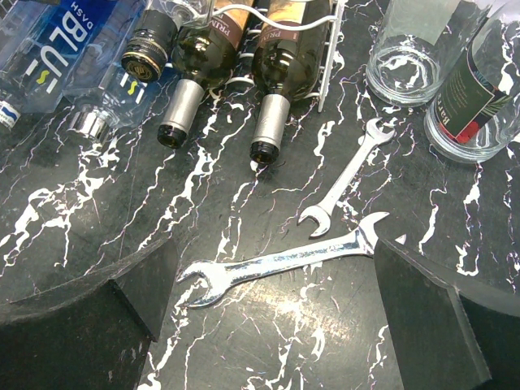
What advance is still needed to bring the fingertips level with the wine bottle at (206, 48)?
(A) 27.1cm (B) 58.5cm
(A) 27.1cm
What distance lies between the ribbed black cap at (151, 42) and the tips of the gripper?
(A) 35.8cm (B) 10.3cm (C) 19.2cm (D) 5.5cm
(C) 19.2cm
Is the wine bottle at (206, 48) leftwards compared to the claw?
(A) Yes (B) No
(A) Yes
